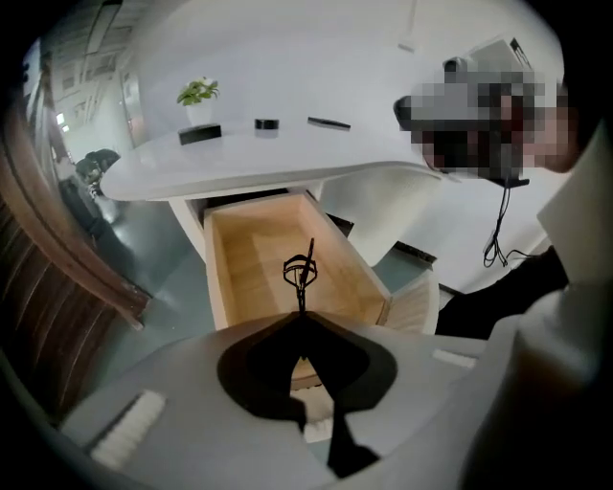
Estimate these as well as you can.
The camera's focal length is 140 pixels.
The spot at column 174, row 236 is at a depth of 37.7 in.
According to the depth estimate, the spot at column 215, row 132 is 6.4 in from the camera.
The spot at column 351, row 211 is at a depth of 35.3 in.
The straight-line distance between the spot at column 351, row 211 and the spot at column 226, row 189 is 35.2 in.
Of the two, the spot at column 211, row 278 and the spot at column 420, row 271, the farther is the spot at column 420, row 271.
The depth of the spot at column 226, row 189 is 3.9 in.
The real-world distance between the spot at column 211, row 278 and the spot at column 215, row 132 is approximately 8.4 in.
